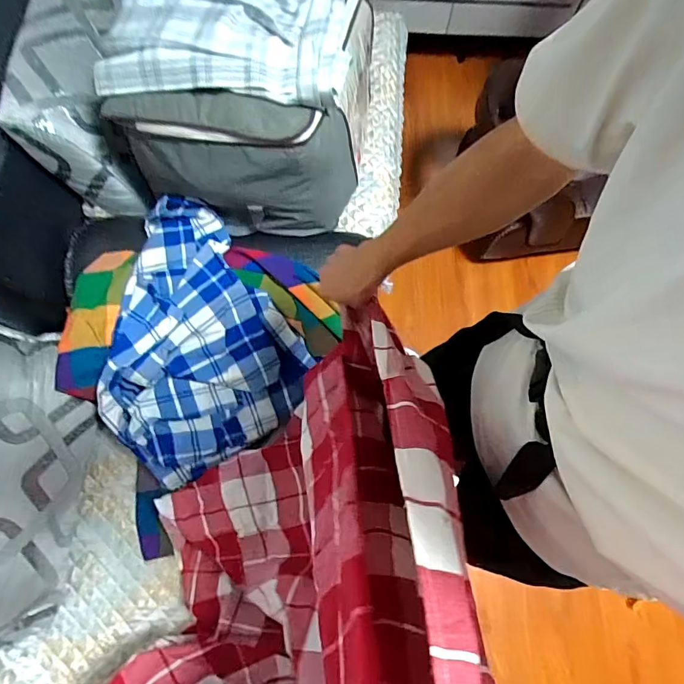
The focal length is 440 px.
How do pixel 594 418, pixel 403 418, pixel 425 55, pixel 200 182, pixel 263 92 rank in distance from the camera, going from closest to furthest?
pixel 594 418 → pixel 403 418 → pixel 263 92 → pixel 200 182 → pixel 425 55

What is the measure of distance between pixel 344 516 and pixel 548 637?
1.20 m

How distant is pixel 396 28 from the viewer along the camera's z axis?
1.27 meters

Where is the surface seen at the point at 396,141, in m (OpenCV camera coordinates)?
(0.146, -0.538, 1.189)

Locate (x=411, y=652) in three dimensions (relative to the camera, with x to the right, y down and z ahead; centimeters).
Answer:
(6.3, 28.4, 40.4)

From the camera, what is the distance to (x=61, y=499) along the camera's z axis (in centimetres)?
79.1

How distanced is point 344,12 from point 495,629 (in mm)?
1552

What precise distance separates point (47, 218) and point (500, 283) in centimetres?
127.6

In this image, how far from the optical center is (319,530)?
1.563ft

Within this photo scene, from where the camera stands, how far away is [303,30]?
71.8 cm

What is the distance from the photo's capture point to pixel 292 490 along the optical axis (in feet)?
2.66

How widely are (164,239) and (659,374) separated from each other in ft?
2.78

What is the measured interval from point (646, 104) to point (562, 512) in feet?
1.10

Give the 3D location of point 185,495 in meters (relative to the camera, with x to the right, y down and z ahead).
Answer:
(-0.287, 0.282, 0.810)

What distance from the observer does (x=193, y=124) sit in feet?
2.39

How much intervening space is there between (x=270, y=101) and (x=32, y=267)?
1.982ft

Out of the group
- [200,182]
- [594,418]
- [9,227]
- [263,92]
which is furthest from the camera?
[9,227]

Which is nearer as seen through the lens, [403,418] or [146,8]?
[403,418]

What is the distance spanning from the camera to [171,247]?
870 millimetres

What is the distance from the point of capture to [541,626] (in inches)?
49.51

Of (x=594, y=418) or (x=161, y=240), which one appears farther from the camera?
(x=161, y=240)

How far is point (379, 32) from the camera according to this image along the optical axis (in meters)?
1.22

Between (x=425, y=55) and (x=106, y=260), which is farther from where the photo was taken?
(x=425, y=55)
